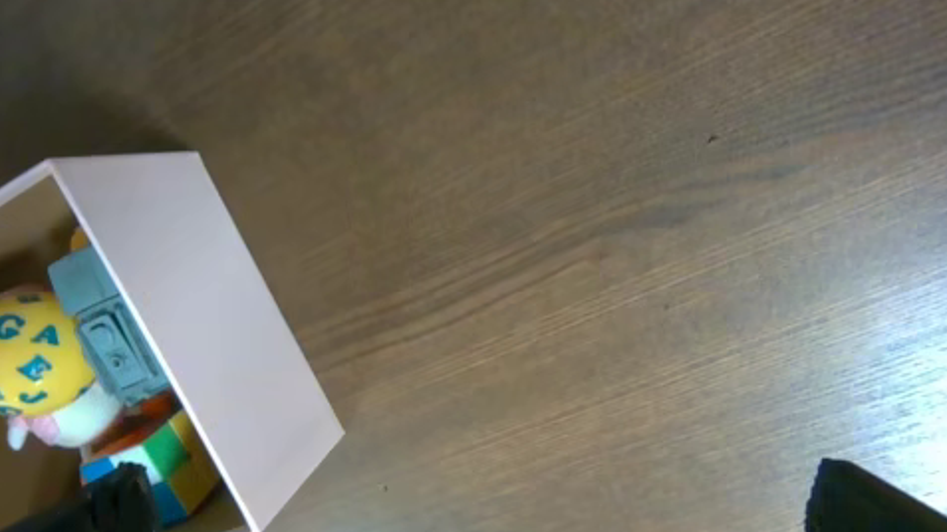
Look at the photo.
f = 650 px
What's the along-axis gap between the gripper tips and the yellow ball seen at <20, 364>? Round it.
0.20 m.
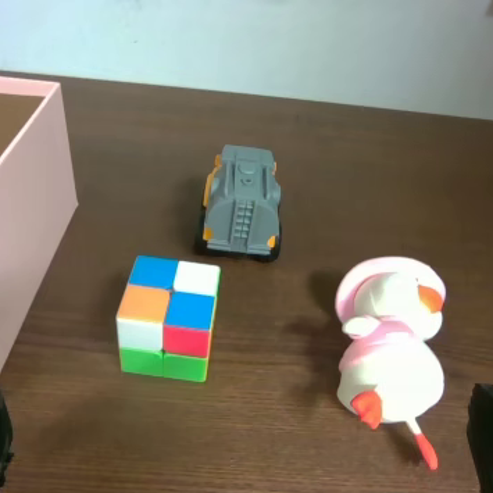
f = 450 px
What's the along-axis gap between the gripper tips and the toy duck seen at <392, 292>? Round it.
0.17 m.
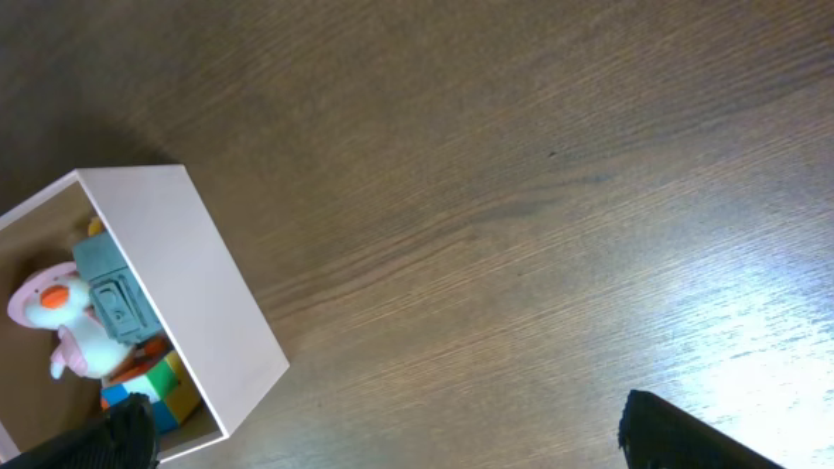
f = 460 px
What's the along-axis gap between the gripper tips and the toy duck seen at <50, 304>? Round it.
0.23 m.
